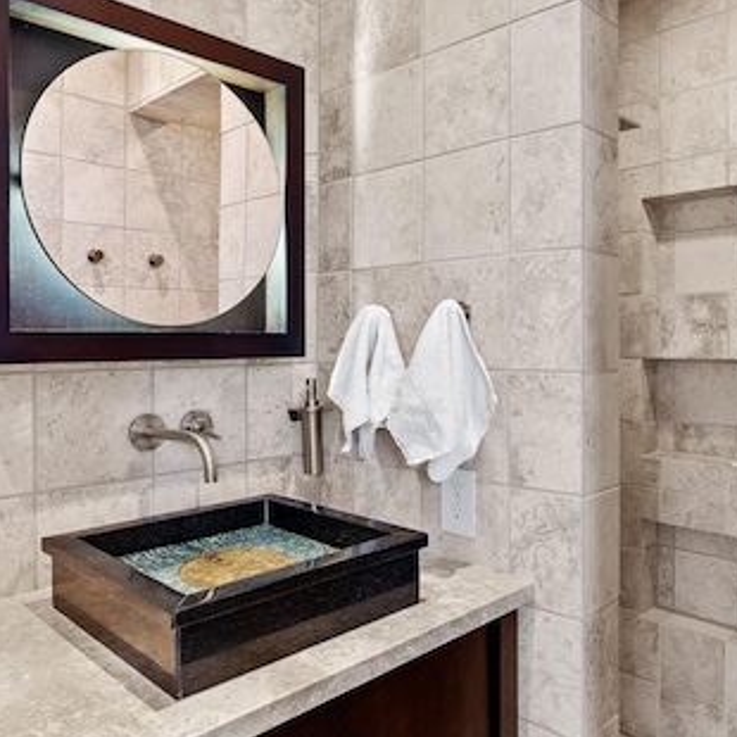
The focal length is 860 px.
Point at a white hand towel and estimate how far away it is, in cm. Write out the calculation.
Position in the image: (443, 395)
Endpoints: (433, 481), (455, 303)
Apparent size = √((455 − 433)² + (481 − 303)²) = 179 px
True size ≈ 27.2 cm
Distance from the camera = focal length × true size / apparent size = 860 × 27.2 / 179 = 130.7 cm
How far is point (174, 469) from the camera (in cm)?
142.1
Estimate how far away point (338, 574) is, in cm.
109.9
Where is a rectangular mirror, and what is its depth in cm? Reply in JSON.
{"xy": [117, 181], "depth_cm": 131.1}
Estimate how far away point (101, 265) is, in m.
1.29
